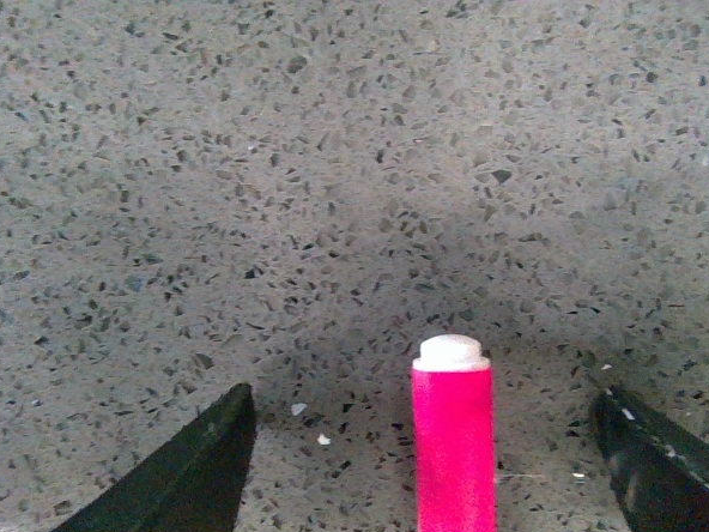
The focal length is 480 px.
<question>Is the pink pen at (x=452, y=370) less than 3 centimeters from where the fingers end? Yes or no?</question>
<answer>Yes</answer>
